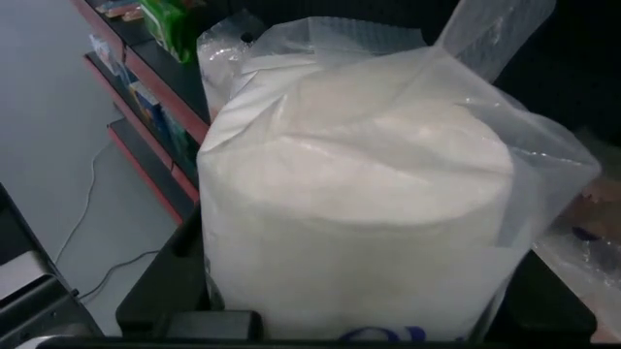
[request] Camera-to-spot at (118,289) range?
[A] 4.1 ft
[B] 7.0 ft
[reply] A
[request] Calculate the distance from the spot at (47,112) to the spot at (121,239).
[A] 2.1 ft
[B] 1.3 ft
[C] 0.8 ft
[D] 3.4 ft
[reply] A
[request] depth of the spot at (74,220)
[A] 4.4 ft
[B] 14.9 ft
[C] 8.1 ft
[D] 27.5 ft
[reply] A
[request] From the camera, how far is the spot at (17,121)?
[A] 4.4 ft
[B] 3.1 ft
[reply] A
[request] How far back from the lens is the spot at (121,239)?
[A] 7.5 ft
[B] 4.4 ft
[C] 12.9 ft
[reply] B
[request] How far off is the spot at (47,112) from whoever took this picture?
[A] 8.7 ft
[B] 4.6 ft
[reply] B
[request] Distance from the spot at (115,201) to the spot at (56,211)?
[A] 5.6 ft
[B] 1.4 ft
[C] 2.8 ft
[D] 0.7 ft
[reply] D
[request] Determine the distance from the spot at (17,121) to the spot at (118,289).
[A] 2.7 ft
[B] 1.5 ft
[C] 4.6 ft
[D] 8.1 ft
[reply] A
